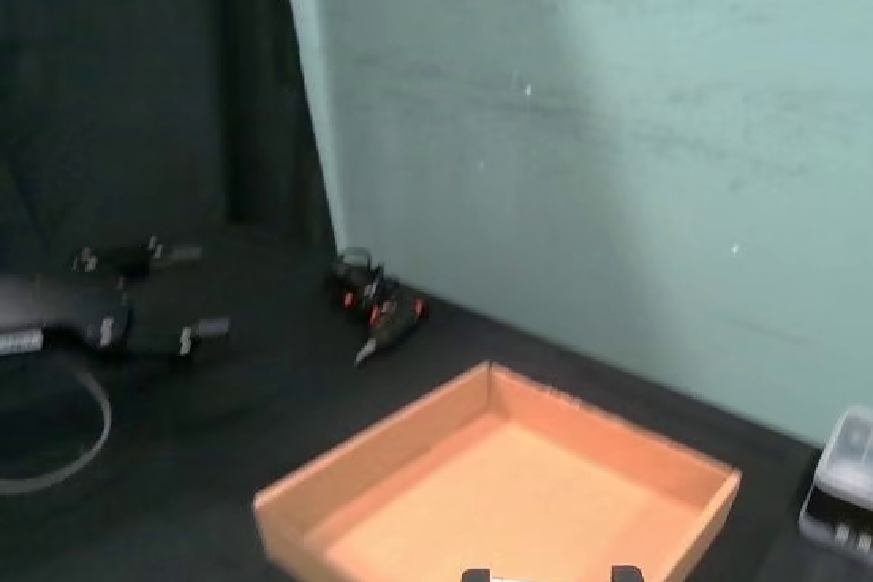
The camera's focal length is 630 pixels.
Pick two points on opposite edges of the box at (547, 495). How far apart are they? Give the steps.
Actual size ≈ 27.9 cm
Edge pixels: (259, 530), (738, 473)
Size in pixels = √((738 - 259)² + (530 - 473)²) = 482 px
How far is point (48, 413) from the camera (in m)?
0.459
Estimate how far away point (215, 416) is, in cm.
46.9
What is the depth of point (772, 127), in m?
0.642
